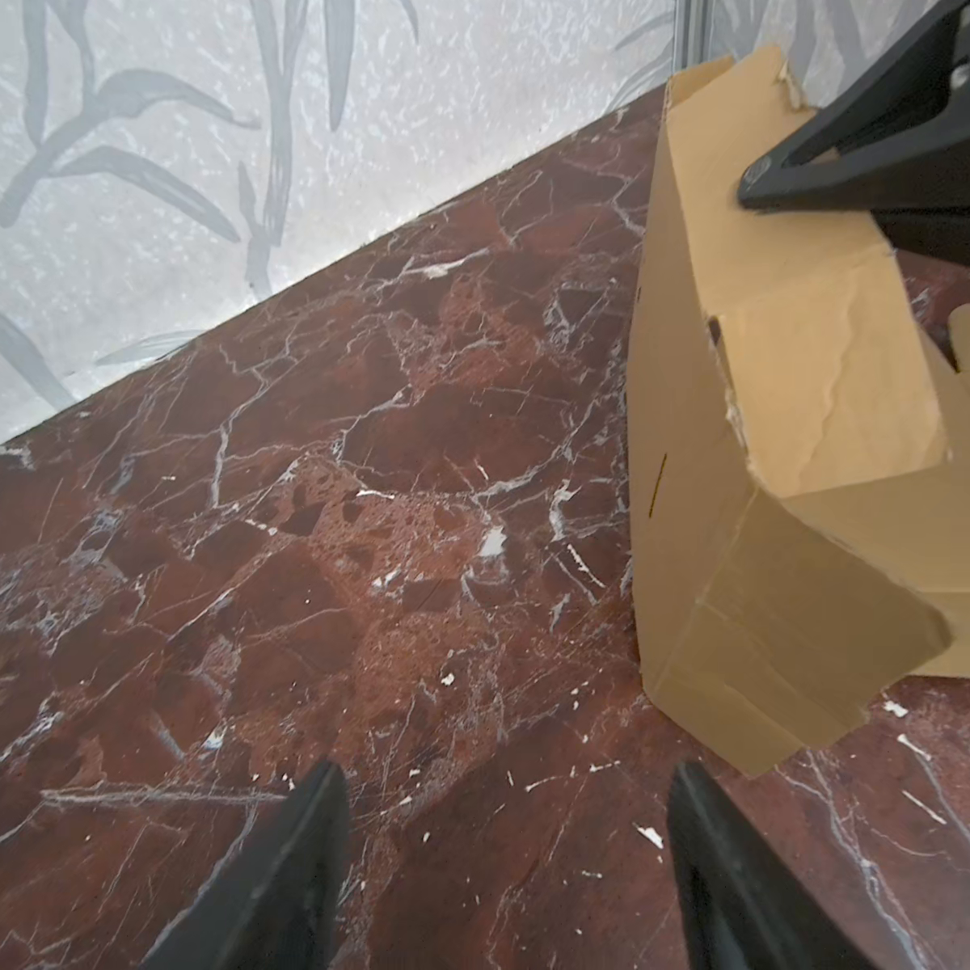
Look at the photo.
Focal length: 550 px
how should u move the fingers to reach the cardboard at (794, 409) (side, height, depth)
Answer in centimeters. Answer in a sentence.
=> I can touch the cardboard at (794, 409) with my fingertips by moving 8.1 centimeters to the right, 3.7 centimeters up and 8.1 centimeters forward.
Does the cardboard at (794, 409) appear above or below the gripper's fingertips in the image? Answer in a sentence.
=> In the image, the cardboard at (794, 409) is above the gripper's fingertips.
